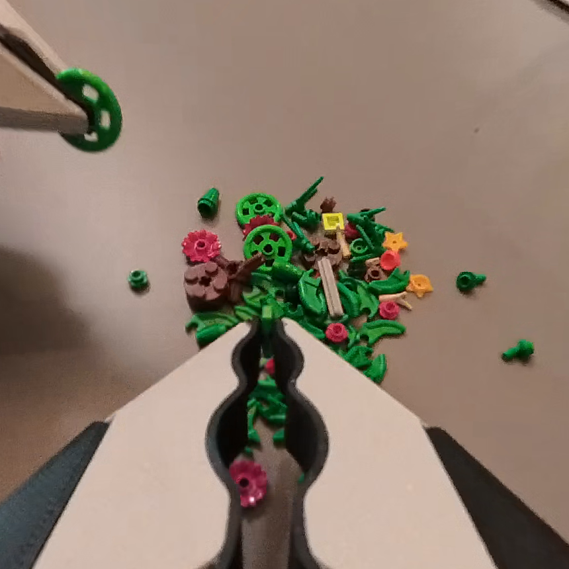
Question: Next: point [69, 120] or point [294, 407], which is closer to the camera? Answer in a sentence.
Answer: That's point [294, 407].

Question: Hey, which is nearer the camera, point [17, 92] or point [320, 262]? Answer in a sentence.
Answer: Point [17, 92] is in front.

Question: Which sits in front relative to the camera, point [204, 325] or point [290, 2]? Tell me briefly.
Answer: point [204, 325]

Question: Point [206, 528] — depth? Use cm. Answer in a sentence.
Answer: The depth is 7 centimetres.

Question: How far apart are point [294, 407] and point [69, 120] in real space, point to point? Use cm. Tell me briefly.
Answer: About 9 centimetres apart.

